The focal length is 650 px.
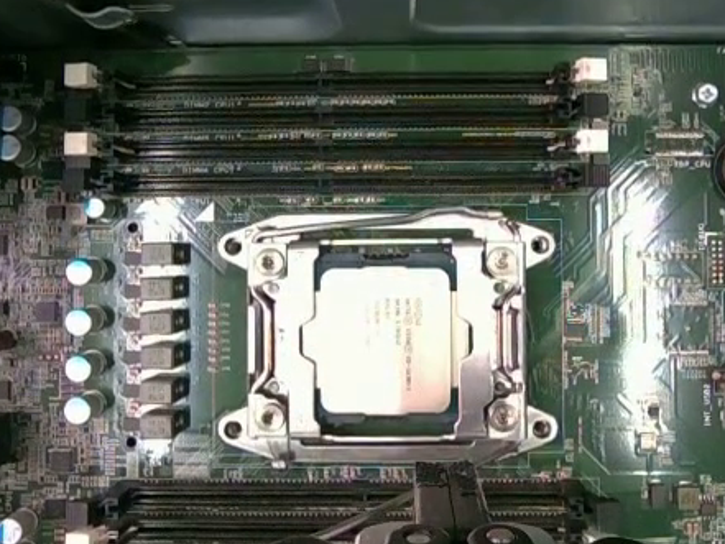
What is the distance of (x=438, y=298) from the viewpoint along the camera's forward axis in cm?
19.1

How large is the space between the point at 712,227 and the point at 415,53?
0.107m

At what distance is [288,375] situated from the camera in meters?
0.197

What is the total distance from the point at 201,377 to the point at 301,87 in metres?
0.094

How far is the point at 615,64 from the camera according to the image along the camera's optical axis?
19.3 centimetres

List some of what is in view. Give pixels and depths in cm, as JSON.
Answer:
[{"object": "closed cpu cover", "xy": [495, 262], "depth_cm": 19.2}]

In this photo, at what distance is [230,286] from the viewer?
8.05 inches

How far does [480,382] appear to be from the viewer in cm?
19.1

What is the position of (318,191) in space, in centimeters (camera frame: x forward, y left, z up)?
(20.1, 1.3, 2.5)

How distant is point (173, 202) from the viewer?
20.5cm

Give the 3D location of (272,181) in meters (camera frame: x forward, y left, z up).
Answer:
(0.202, 0.028, 0.028)

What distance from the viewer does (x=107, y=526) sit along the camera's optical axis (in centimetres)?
19.5

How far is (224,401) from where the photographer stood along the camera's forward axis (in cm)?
20.5

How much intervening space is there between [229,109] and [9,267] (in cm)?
8.5

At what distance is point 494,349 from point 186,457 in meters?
0.100
